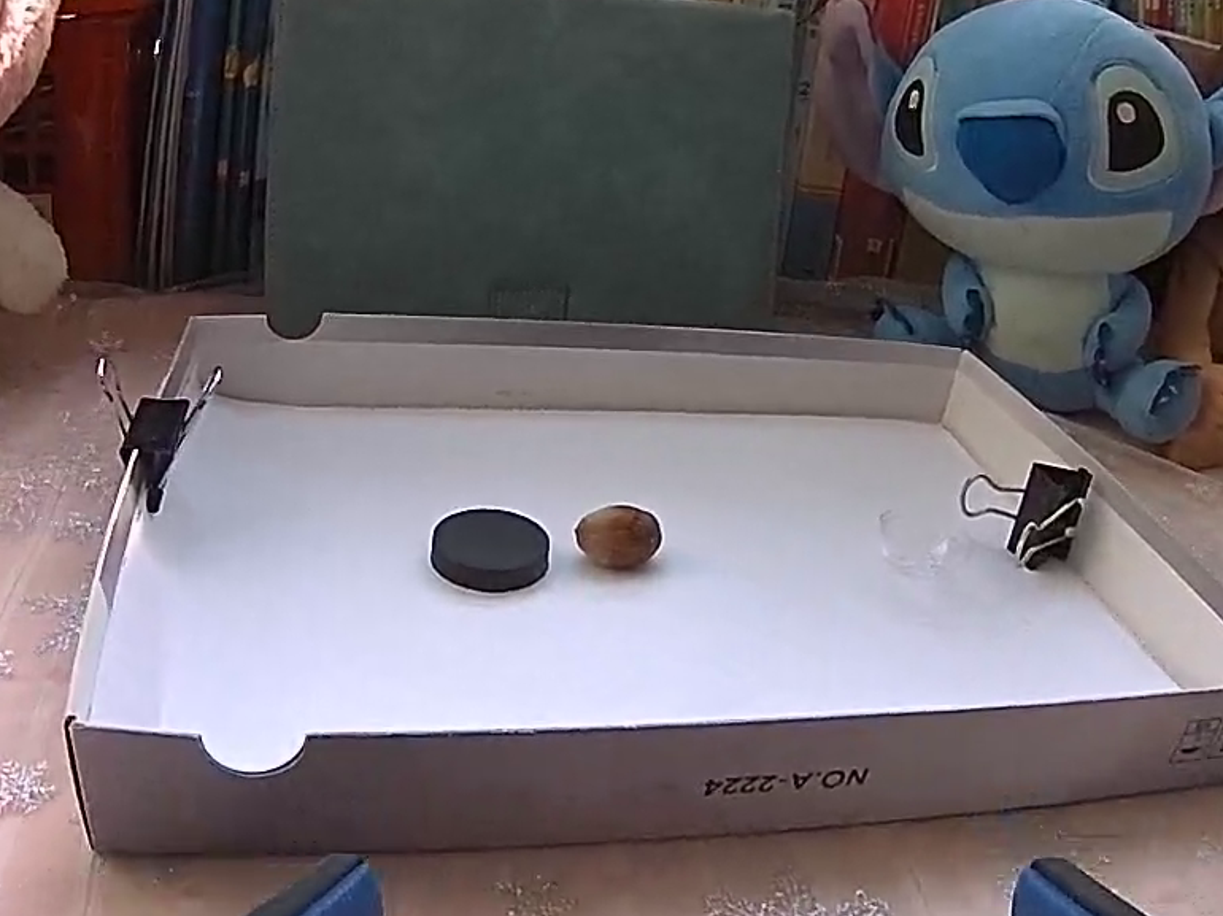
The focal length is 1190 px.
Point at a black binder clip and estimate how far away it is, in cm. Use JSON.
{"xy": [1042, 513], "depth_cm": 38.2}
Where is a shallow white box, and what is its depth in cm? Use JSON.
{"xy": [831, 650], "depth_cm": 32.8}
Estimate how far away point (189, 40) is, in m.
0.439
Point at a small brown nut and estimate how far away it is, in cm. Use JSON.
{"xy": [618, 535], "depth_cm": 33.6}
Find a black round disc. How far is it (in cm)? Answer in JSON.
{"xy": [486, 550], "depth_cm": 32.8}
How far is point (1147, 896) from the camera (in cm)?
26.3
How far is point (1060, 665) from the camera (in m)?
0.340
